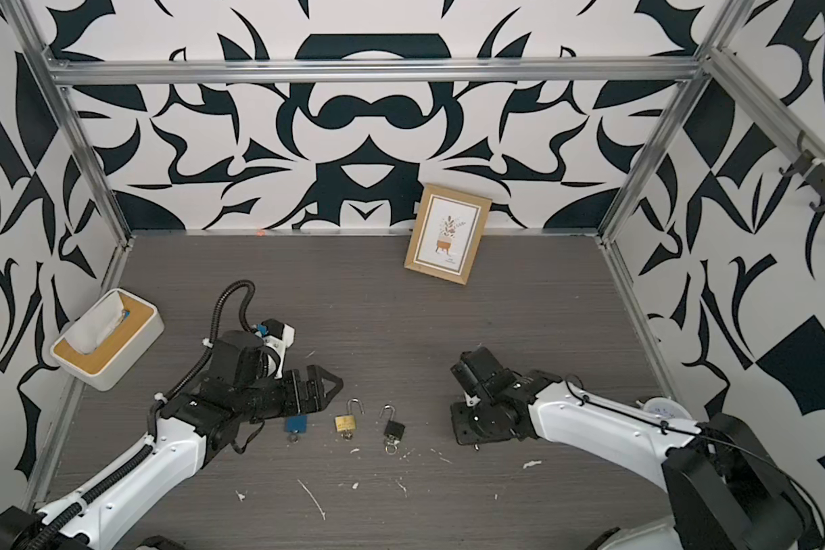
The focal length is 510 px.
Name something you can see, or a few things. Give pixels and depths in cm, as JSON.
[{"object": "brass padlock", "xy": [346, 424], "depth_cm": 92.7}, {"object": "white tissue box wooden lid", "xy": [95, 350], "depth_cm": 97.4}, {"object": "wooden picture frame", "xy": [449, 231], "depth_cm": 111.6}]
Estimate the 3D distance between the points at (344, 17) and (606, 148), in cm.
63.8
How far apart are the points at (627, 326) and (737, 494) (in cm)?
67.8
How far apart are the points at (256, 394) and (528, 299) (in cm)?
68.1
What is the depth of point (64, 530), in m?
0.43
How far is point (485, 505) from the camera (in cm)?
84.3
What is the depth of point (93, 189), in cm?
114.1
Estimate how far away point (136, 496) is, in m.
0.50
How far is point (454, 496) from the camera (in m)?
0.85
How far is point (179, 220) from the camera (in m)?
1.26
